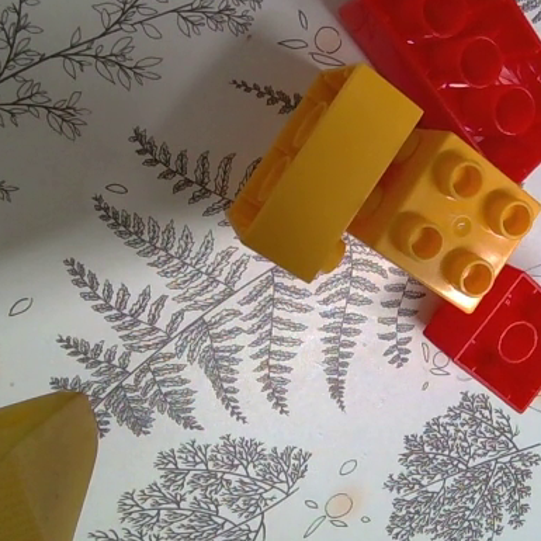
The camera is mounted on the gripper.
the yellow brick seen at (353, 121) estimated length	5 centimetres
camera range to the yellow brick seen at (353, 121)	12 centimetres
